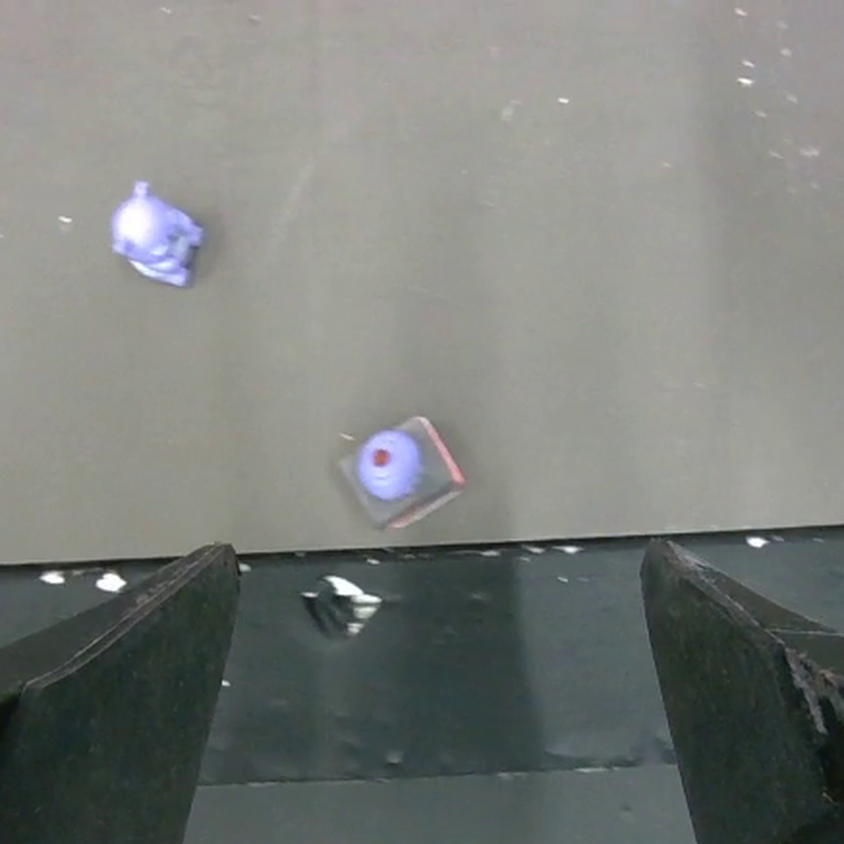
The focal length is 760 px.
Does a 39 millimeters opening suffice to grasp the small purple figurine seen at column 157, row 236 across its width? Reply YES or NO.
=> YES
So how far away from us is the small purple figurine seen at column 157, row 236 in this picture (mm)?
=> approx. 203 millimeters
